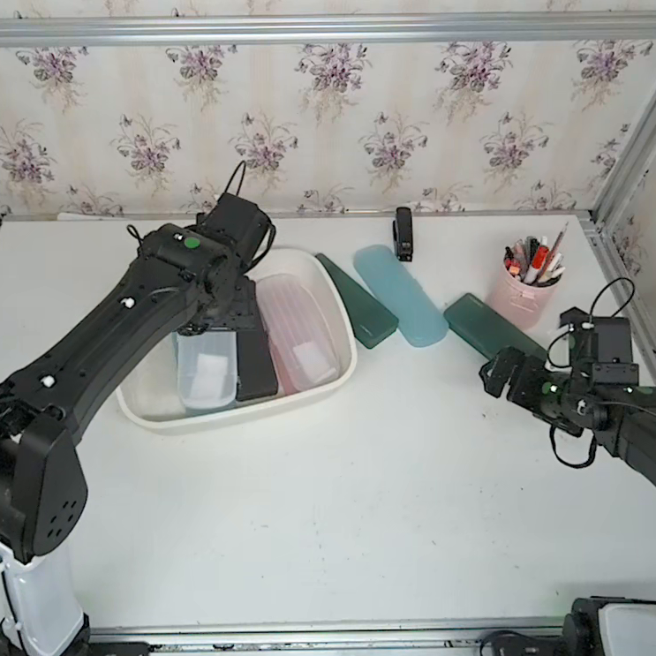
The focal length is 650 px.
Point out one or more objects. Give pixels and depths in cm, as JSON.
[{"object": "small black device", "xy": [403, 230], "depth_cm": 117.0}, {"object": "pink pen cup", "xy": [531, 268], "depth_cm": 101.5}]
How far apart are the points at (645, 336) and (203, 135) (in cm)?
84.2
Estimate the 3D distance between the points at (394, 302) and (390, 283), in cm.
5.3
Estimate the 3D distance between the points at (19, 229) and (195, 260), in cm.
75.3
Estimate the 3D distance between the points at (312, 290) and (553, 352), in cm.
40.8
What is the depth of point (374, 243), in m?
1.197
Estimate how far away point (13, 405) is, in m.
0.482
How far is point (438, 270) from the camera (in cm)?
116.9
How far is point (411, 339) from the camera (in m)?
1.049
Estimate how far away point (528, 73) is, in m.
1.059
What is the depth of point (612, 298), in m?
1.127
